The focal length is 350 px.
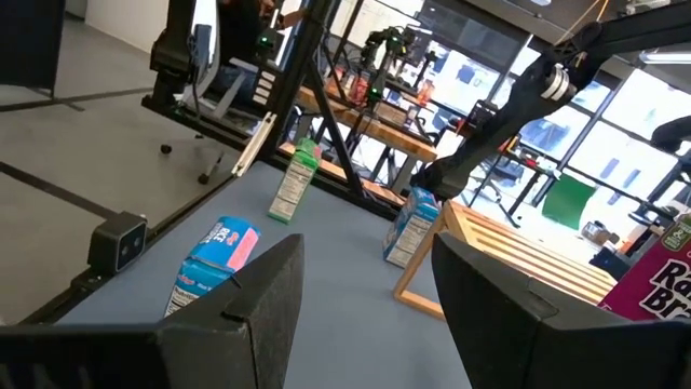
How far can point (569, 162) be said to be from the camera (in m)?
4.700

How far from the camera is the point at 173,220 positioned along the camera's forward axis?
0.462m

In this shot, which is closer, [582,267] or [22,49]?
[582,267]

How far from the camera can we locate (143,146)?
2.270 metres

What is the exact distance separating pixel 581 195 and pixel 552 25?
2.182m

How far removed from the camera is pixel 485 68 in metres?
4.526

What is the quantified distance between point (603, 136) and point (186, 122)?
5336mm

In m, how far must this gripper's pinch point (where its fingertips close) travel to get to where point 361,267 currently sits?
0.462

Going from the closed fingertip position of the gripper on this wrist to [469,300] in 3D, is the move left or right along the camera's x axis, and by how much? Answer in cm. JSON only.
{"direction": "right", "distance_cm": 2.0}

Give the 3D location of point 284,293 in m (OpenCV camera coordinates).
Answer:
(-0.013, 0.022, 0.078)

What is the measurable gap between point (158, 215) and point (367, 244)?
1455mm

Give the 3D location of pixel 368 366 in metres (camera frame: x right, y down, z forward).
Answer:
(0.029, 0.192, 0.386)

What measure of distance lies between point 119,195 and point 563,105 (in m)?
1.887

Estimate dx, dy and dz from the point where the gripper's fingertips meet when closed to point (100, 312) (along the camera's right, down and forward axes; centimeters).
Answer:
(-22.4, 8.8, 19.8)

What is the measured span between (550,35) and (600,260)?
2.772 m

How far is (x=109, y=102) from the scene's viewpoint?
261.6 cm

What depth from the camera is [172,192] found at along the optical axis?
194.9 centimetres

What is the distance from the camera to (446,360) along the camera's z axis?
0.449m

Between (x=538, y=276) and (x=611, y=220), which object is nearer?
(x=538, y=276)

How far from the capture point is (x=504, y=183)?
15.131 feet

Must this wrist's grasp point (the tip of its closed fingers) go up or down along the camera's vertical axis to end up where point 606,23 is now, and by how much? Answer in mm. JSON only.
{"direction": "up", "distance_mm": 252}

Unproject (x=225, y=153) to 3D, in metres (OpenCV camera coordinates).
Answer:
(-0.885, -0.290, 2.641)

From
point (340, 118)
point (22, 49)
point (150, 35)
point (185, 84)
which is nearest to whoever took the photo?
point (185, 84)

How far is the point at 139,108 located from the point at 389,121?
6.795 ft

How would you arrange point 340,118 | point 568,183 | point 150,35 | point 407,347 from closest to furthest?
point 407,347 → point 340,118 → point 150,35 → point 568,183

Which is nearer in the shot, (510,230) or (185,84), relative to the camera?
(510,230)

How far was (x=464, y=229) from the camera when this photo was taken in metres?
0.396
